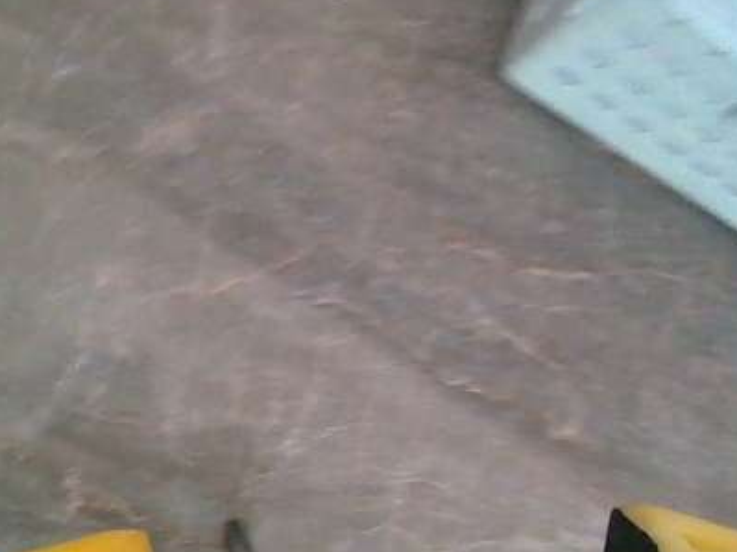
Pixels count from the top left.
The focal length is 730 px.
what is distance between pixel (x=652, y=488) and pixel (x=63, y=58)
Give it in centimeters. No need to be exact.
Approx. 23 centimetres.
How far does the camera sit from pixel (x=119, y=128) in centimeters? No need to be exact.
Approx. 20 centimetres.
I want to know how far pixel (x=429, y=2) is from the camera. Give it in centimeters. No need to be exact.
Approx. 24 centimetres.
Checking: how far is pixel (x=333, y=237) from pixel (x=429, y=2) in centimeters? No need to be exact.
Approx. 9 centimetres.
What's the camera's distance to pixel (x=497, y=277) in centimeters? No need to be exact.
Approx. 24 centimetres.
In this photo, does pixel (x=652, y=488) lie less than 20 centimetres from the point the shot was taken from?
No.
